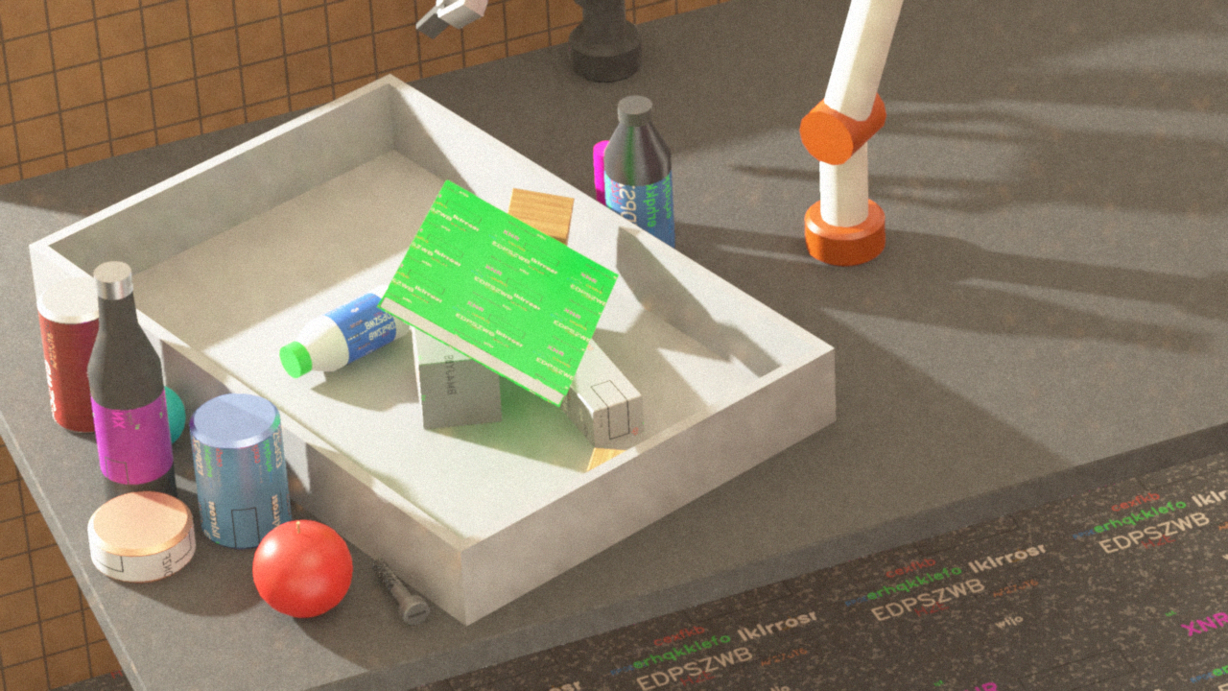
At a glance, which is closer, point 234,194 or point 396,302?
point 396,302

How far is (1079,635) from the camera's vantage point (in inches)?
187.69

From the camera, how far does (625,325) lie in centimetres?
411.4

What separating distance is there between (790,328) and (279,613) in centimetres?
50.2

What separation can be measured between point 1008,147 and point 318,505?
31.43 inches

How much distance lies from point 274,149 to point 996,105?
2.200 feet

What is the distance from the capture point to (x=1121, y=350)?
4056mm

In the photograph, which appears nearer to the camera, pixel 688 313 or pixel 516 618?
pixel 516 618

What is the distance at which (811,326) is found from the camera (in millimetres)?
4106

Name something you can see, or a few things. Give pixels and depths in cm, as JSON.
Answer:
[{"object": "book", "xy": [500, 293], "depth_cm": 394.1}, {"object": "can", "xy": [240, 469], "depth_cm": 383.3}]

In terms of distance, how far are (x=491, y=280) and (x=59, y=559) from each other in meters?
0.90

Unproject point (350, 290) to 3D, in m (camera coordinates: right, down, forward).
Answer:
(-0.232, -0.049, 4.178)

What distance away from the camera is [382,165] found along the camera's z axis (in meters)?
4.34

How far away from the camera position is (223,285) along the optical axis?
419.3 cm

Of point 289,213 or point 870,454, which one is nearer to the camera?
point 870,454

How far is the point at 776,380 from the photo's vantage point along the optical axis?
3.92 m

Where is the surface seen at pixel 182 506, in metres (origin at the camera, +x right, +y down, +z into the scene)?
(-0.352, 0.131, 3.878)

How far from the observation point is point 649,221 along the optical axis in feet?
13.60
